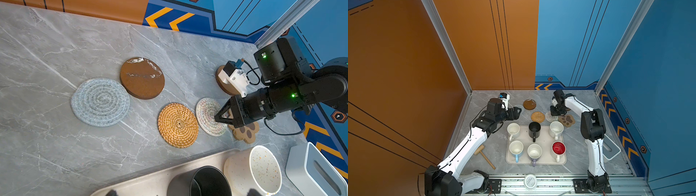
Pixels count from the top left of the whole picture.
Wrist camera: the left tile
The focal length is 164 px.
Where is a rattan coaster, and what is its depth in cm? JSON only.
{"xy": [177, 125], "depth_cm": 39.6}
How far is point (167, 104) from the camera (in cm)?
41.2
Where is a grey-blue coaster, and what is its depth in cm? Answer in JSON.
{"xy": [100, 101], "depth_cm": 33.6}
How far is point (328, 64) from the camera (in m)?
0.264
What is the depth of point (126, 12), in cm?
47.3
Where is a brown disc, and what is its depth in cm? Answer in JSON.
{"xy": [142, 77], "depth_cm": 40.1}
